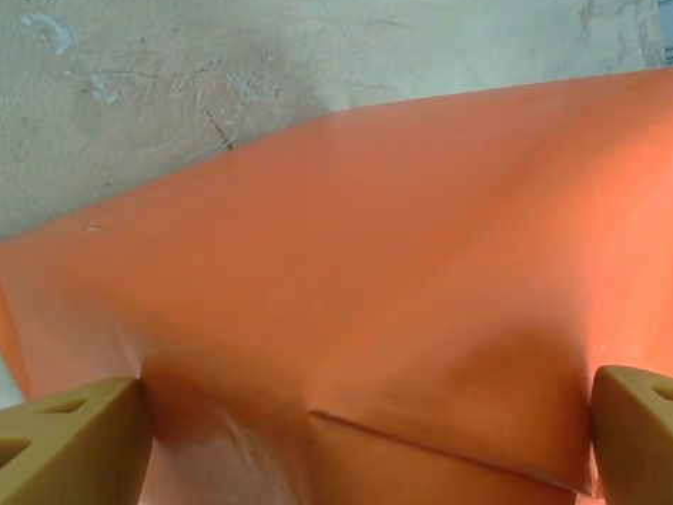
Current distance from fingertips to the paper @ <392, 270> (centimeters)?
2.4
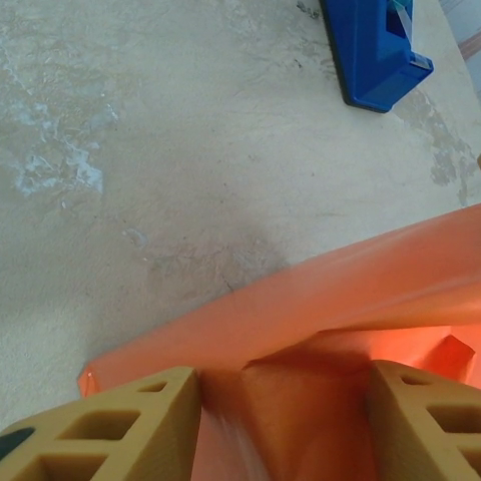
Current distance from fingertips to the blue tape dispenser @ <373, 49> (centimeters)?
33.5
